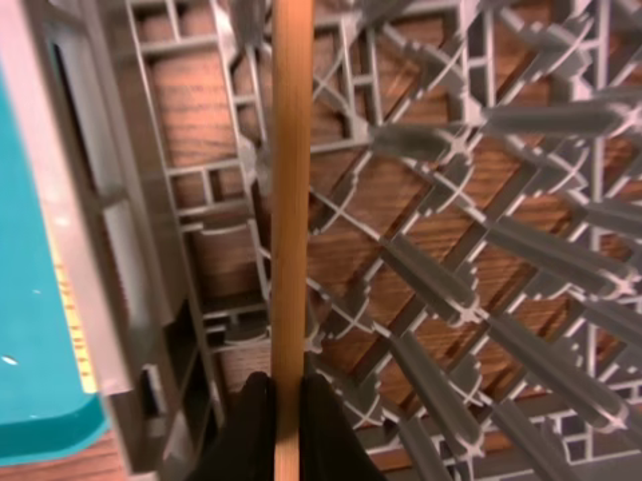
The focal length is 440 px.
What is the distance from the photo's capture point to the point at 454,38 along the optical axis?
0.19m

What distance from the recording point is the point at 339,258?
0.23 metres

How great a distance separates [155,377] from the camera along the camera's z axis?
0.14 m

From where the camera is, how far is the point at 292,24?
71 mm

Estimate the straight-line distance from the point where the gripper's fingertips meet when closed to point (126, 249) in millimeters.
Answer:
72

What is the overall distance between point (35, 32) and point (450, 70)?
145 millimetres

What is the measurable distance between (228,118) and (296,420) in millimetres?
148

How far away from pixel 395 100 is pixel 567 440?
0.710ft

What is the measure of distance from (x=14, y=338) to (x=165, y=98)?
0.15 metres

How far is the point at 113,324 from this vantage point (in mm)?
115

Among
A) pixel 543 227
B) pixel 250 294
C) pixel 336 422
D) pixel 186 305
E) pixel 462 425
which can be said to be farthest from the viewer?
pixel 543 227

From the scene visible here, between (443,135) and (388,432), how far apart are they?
0.596 feet

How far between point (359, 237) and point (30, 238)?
16.2cm

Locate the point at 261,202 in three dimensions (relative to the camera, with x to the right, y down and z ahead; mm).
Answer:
(-29, -18, 205)

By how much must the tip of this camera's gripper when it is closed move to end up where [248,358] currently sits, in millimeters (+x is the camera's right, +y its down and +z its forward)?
(-31, 29, 135)

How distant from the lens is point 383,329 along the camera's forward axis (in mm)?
227

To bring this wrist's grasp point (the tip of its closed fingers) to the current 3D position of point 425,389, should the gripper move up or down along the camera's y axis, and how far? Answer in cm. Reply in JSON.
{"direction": "down", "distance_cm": 2.8}

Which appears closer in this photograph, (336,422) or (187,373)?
(336,422)

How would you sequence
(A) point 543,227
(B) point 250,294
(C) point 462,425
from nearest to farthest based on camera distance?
1. (C) point 462,425
2. (B) point 250,294
3. (A) point 543,227

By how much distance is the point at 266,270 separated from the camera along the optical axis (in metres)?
0.21

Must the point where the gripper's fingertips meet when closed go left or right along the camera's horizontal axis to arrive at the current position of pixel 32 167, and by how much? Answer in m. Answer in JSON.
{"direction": "left", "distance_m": 0.063}

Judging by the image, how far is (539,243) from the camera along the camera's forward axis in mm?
188

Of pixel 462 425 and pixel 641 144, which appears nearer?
pixel 462 425

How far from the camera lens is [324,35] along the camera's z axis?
0.19 meters

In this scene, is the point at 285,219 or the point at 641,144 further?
the point at 641,144

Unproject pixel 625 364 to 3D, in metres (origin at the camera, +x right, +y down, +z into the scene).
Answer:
(0.169, 0.069, 0.255)

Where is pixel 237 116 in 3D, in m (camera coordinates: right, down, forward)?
(-0.037, -0.055, 0.189)
